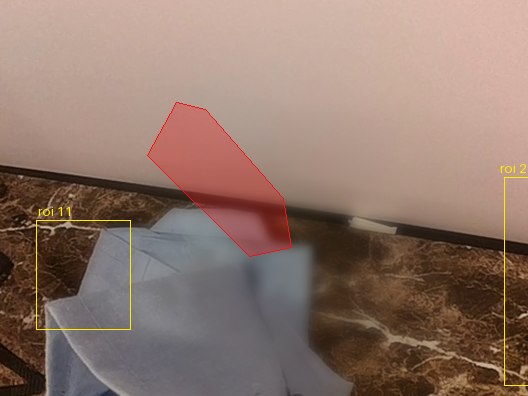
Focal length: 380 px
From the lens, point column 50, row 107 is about 53.1 cm away.
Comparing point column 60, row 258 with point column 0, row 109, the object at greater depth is point column 0, row 109.
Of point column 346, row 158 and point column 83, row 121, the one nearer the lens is point column 346, row 158.
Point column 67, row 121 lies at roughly 54.4 cm from the camera.
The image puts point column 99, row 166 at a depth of 59.3 cm.
